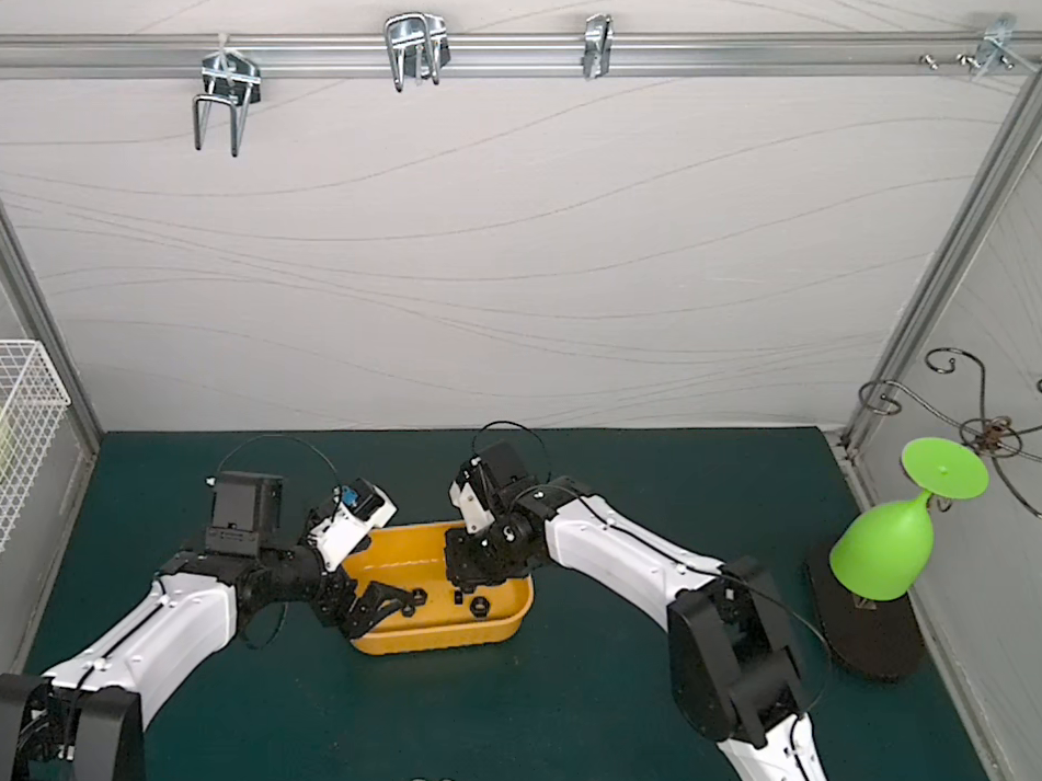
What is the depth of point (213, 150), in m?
0.757
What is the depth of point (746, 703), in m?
0.632
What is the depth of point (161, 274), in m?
1.053
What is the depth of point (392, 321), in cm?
114.0
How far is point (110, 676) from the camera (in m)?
0.509
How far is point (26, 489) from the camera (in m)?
0.744
